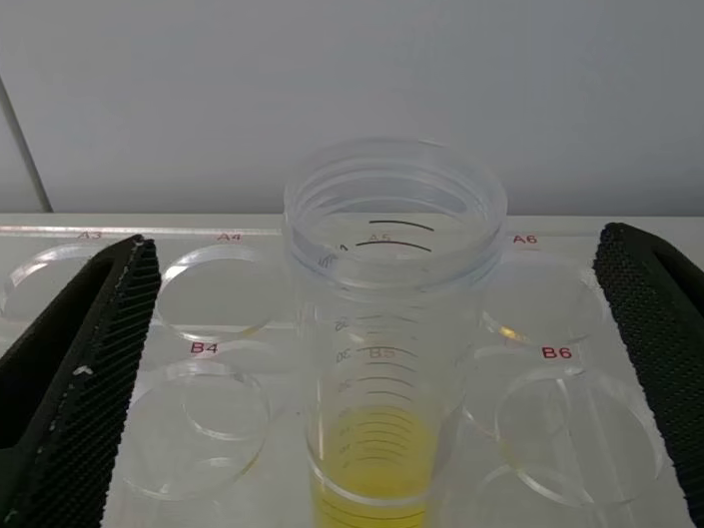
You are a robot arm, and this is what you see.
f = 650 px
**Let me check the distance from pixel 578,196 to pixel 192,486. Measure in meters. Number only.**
0.206

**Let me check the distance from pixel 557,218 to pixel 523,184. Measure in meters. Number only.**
0.021

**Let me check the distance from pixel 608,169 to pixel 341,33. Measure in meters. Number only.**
0.130

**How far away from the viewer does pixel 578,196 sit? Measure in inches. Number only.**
11.5

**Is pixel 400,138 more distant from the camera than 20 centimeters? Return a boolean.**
True

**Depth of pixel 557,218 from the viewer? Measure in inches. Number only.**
11.3

